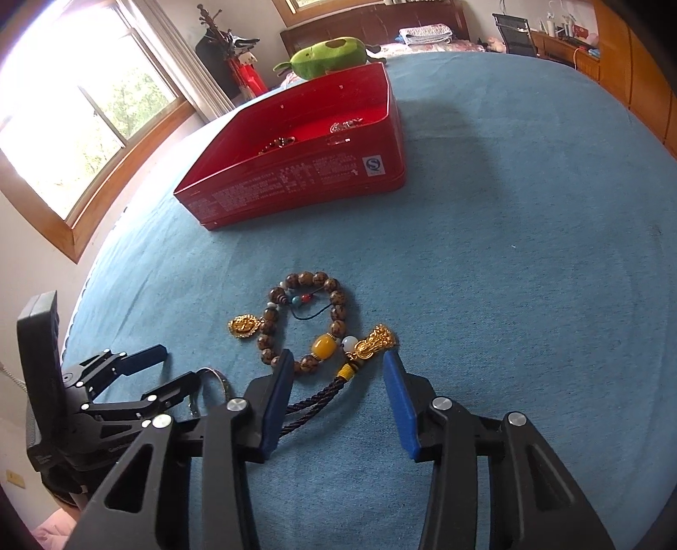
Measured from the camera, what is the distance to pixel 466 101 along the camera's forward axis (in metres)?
0.260

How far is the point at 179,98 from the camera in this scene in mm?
1393

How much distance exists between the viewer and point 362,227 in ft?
0.677

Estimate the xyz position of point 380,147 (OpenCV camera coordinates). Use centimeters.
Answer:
(3.3, -10.9, 17.9)

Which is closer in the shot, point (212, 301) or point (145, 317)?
point (212, 301)

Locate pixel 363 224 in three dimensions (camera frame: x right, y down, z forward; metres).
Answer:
(0.021, -0.053, 0.208)

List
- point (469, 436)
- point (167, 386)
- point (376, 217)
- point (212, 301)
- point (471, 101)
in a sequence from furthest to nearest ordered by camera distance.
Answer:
point (471, 101) → point (212, 301) → point (376, 217) → point (167, 386) → point (469, 436)

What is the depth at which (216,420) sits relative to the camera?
0.064 m

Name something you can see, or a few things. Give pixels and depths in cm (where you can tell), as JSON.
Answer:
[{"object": "round brown wooden bead bracelet", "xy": [334, 296]}, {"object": "small gold filigree pendant", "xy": [243, 327], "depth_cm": 19.5}, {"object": "dark navy braided cord bracelet", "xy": [322, 398]}, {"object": "open rectangular red metal tin", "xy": [296, 169], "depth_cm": 20.6}, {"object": "green avocado-shaped plush toy", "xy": [330, 55]}, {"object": "wood-framed window", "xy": [85, 106]}]

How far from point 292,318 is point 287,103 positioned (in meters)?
0.357

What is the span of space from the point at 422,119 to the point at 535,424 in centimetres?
32.9

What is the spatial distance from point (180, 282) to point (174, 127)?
194.8 centimetres

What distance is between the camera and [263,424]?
69 millimetres

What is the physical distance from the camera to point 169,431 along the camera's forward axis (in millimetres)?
57

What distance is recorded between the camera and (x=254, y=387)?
0.286 feet

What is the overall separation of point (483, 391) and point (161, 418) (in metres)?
0.154

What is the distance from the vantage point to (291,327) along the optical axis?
0.610ft

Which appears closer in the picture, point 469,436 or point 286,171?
point 469,436
